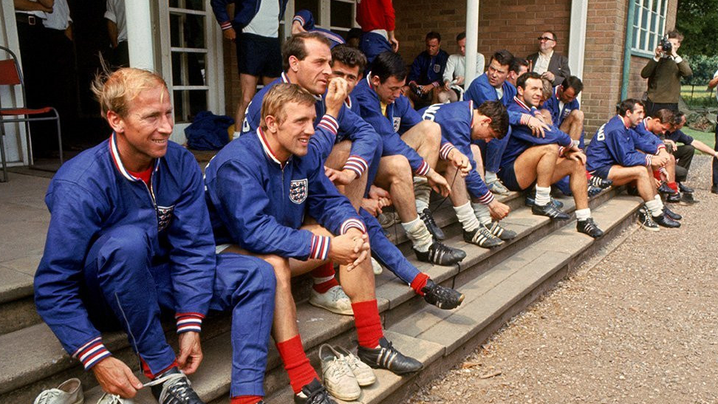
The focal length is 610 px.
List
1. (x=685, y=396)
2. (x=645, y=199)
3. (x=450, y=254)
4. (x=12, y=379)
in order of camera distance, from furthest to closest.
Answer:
1. (x=645, y=199)
2. (x=450, y=254)
3. (x=685, y=396)
4. (x=12, y=379)

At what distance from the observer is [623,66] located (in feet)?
30.3

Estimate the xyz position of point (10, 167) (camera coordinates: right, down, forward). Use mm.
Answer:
(-2634, -262, 4615)

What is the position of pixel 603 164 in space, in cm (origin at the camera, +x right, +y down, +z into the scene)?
(266, -41, 661)

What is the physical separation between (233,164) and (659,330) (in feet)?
9.03

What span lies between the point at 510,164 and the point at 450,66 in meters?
3.17

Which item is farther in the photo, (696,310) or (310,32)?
(696,310)

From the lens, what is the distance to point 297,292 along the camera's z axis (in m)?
2.95

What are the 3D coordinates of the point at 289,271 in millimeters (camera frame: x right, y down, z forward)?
(-263, 265, 2317)

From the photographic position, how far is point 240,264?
2.14 meters

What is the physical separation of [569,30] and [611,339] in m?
6.32

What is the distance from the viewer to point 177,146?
2218mm

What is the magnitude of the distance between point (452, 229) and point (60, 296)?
2990 mm

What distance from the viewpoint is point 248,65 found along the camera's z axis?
194 inches

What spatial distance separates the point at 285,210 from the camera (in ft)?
8.26

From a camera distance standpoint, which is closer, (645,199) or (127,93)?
(127,93)

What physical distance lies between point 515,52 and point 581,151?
13.2 feet

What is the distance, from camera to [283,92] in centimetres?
236

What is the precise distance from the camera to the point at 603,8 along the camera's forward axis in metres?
8.68

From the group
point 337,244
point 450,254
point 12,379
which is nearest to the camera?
point 12,379

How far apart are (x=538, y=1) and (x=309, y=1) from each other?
3.54 m

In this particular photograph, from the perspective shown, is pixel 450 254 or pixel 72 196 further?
pixel 450 254

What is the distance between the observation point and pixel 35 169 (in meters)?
4.55
